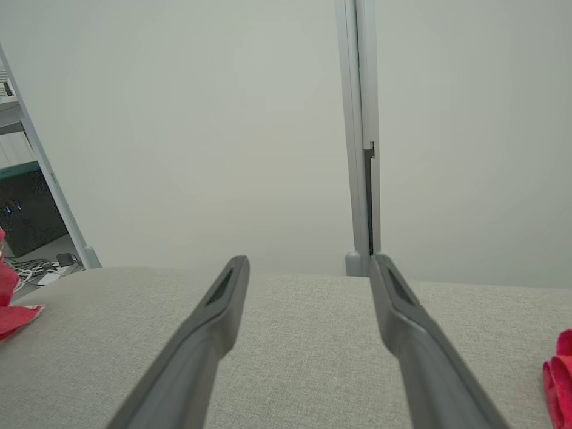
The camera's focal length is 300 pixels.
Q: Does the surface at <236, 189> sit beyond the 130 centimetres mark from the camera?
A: No
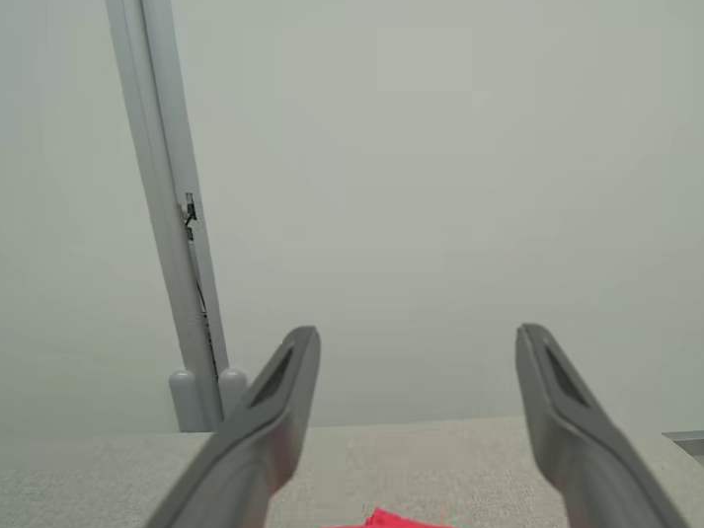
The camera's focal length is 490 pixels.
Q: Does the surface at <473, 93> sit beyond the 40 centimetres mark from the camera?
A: Yes
